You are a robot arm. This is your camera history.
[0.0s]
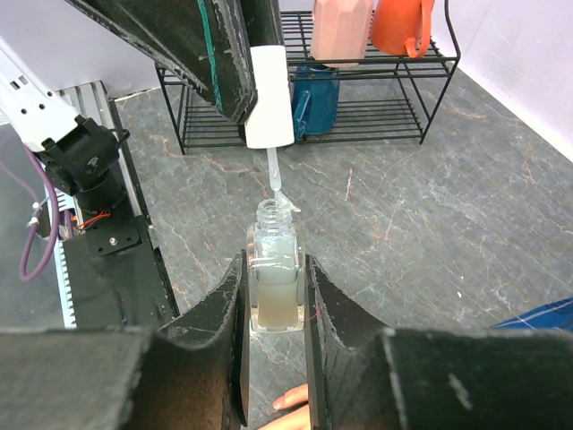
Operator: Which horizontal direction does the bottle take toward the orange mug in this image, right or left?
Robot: right
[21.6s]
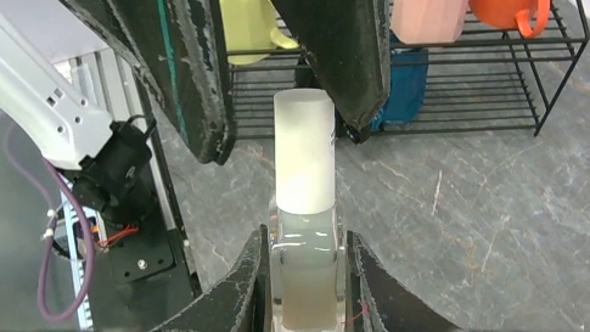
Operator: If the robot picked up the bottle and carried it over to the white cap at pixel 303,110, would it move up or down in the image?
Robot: up
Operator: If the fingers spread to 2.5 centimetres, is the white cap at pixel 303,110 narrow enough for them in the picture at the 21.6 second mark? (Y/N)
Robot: Y.
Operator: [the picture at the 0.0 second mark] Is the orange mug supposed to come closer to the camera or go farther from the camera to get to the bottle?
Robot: closer
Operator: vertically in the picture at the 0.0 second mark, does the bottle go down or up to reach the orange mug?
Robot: up
